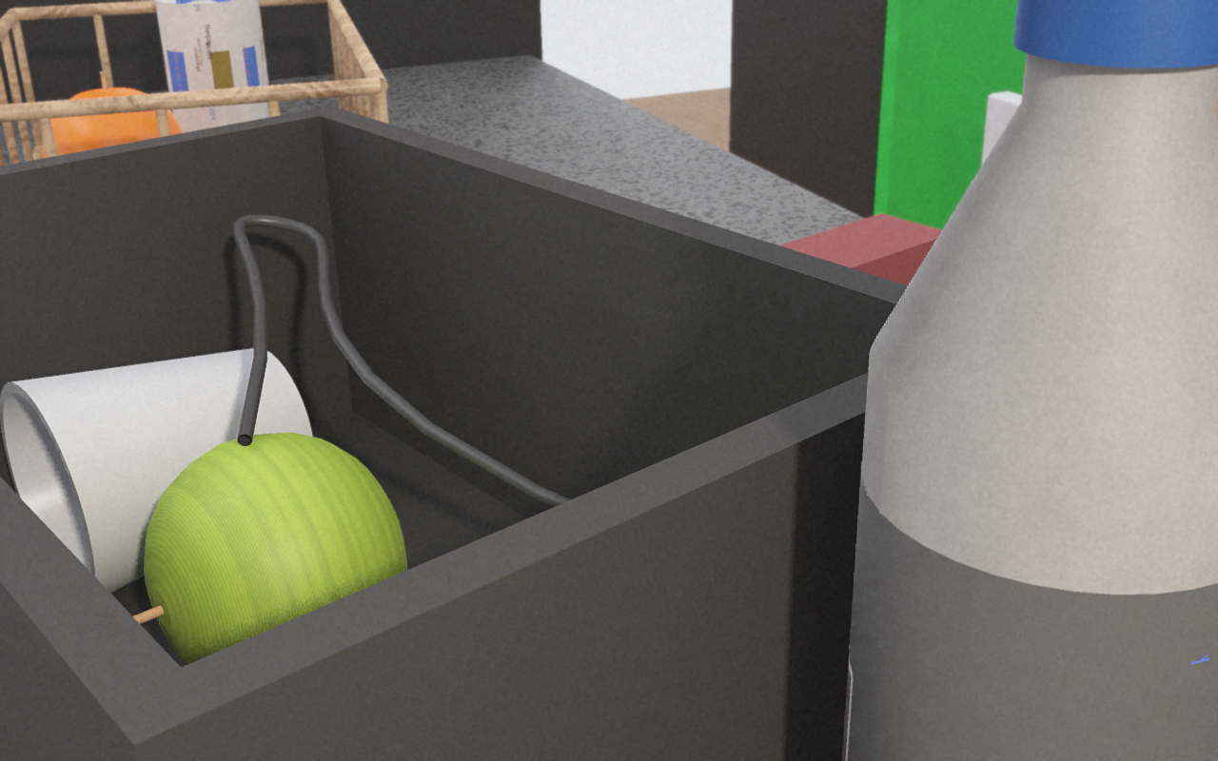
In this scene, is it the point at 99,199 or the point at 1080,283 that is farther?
the point at 99,199

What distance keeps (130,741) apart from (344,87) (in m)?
0.508

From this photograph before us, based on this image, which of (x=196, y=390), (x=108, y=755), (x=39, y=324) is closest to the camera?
(x=108, y=755)

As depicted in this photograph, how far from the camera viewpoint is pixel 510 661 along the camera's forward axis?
0.675 ft

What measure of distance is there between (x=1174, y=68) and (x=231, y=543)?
237 mm

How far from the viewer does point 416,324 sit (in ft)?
1.533

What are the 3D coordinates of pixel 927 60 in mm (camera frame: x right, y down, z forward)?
(582, -586, 2442)

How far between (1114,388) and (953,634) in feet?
0.150

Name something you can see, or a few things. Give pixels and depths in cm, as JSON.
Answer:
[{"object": "cup", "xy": [128, 444], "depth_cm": 38.0}]

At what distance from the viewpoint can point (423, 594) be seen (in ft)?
0.641

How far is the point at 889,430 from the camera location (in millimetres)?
202

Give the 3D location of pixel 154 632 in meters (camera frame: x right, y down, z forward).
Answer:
(-0.133, 0.074, 0.391)

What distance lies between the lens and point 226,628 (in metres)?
0.325

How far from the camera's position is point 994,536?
0.623 feet

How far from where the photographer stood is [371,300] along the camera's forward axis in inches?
19.19

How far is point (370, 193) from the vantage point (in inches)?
18.34

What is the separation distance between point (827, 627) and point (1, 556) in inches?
5.88

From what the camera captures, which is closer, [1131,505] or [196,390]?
[1131,505]
